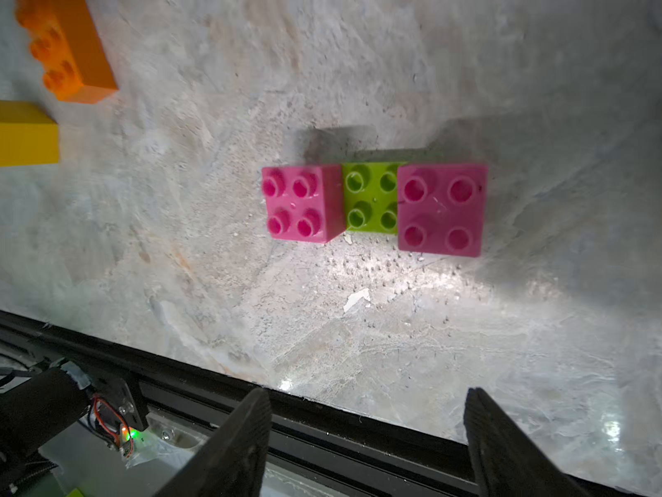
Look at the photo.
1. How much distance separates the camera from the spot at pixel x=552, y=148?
0.102m.
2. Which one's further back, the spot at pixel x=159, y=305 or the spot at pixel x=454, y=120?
The spot at pixel x=159, y=305.
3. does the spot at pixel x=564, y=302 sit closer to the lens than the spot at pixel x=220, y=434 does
No.
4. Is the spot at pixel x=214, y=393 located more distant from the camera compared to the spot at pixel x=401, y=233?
Yes.
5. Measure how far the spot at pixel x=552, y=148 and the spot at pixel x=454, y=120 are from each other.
0.040m.
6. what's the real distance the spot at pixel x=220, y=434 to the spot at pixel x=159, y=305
0.200m.
